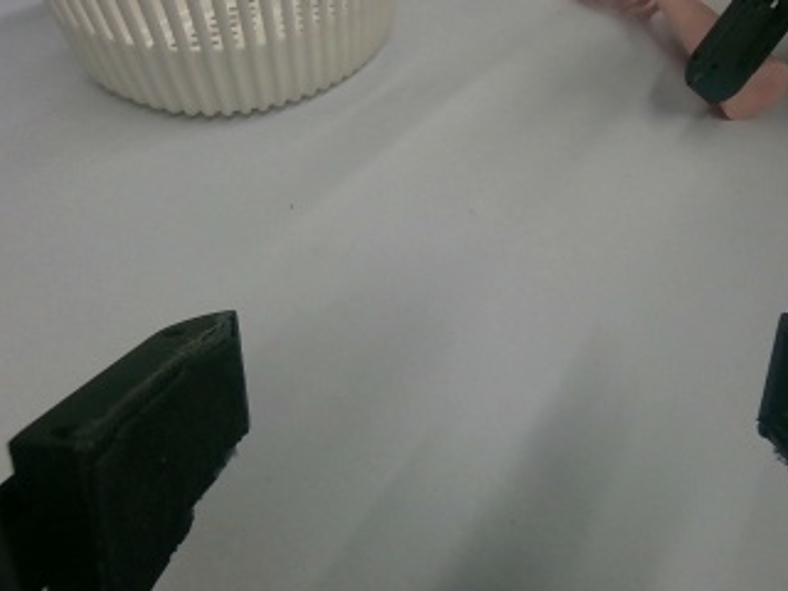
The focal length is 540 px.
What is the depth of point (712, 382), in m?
0.17
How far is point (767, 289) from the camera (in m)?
0.20
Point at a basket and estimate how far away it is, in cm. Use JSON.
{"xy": [222, 48], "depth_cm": 19.5}
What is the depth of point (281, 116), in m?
0.23
